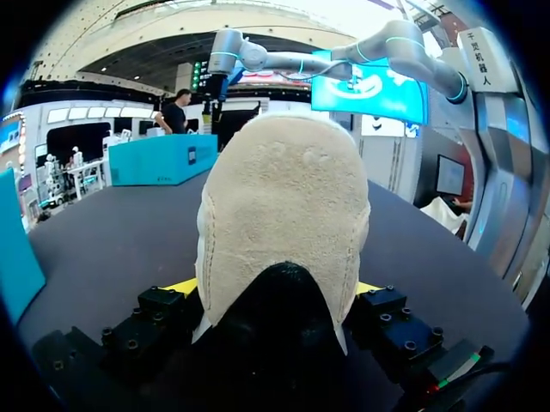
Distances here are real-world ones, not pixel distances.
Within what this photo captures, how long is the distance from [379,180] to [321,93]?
3211mm

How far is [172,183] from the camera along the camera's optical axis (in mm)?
438

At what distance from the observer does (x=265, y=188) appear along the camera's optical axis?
61 millimetres

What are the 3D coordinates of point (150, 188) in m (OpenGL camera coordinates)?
(-0.333, 0.060, -0.412)

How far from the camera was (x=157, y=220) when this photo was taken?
0.247 metres

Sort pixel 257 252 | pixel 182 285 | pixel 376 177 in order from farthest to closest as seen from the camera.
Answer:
pixel 376 177 > pixel 182 285 > pixel 257 252

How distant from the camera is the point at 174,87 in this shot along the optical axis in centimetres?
533.0

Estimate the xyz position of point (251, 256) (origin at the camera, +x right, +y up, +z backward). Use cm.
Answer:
(-0.7, -1.6, -6.0)

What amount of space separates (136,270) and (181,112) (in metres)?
2.633

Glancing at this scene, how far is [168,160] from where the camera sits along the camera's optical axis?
0.417m

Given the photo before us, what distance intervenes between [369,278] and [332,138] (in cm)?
15.1

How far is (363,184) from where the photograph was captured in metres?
0.063

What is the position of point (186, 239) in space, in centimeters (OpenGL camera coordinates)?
(-10.8, -3.6, -20.7)

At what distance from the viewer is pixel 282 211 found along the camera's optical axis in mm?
61

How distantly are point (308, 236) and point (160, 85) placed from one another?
8453 millimetres

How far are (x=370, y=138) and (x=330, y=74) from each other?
4141 mm

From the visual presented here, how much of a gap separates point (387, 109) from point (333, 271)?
61.72 inches

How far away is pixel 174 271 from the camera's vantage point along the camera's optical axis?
15.0cm

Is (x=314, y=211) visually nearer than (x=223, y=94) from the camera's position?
Yes

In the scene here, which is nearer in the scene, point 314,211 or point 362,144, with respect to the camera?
point 314,211

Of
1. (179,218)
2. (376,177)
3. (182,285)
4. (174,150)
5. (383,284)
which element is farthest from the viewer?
(376,177)

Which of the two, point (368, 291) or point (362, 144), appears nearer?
point (368, 291)

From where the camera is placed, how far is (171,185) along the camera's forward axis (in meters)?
0.434
